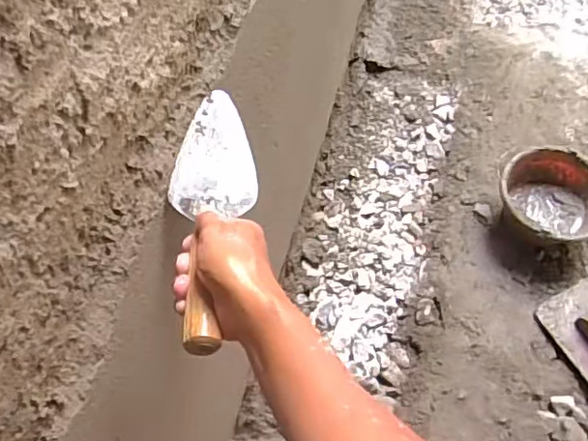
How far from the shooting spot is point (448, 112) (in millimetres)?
1580

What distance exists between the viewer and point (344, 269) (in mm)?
1412

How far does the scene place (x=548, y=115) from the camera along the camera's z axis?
1599 mm

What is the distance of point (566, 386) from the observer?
4.129ft

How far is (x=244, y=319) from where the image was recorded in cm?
44.7

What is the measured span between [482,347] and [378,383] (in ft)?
0.833

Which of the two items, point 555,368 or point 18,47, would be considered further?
point 555,368

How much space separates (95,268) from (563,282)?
1.171 metres

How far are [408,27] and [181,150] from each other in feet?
4.294

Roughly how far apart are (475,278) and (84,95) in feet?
3.634

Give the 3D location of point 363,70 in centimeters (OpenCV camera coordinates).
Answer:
(20.5, -44.4, 166.8)

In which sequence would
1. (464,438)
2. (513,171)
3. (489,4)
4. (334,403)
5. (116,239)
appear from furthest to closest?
(489,4)
(513,171)
(464,438)
(116,239)
(334,403)

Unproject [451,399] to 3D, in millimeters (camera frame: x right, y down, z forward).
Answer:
(352, 401, 1252)

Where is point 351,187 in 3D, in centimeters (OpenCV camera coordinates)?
(15.4, -8.9, 150.9)

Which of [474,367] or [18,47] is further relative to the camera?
[474,367]

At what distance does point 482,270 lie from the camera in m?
1.374

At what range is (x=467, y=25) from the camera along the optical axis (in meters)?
1.745

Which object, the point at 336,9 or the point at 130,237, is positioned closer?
the point at 130,237

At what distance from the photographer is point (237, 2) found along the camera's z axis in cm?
71.6

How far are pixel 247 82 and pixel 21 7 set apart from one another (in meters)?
0.412

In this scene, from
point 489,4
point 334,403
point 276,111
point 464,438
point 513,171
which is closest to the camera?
point 334,403

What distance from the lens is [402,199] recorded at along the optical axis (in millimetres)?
1483

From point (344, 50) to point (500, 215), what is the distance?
1.921 ft
